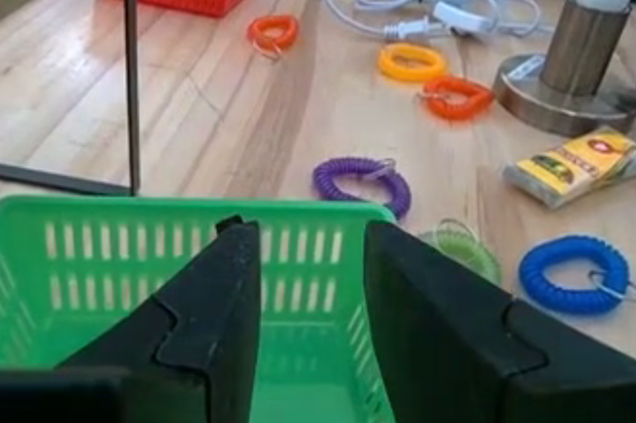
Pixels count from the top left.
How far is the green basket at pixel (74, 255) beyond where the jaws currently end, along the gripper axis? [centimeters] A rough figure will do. 12
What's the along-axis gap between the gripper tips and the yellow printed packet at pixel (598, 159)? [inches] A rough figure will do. 10
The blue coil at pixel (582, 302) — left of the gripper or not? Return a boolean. False
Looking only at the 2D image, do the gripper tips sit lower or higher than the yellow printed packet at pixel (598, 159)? Lower
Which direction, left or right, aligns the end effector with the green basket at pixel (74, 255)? left
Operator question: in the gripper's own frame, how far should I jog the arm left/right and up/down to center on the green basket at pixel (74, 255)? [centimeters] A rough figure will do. 8 left and 7 down
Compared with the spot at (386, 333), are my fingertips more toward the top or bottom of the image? Top
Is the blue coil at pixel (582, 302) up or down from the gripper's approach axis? down
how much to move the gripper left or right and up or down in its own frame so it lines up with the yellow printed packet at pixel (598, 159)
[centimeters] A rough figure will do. 19 right and 8 down
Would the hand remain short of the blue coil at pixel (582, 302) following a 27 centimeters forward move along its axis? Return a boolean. False
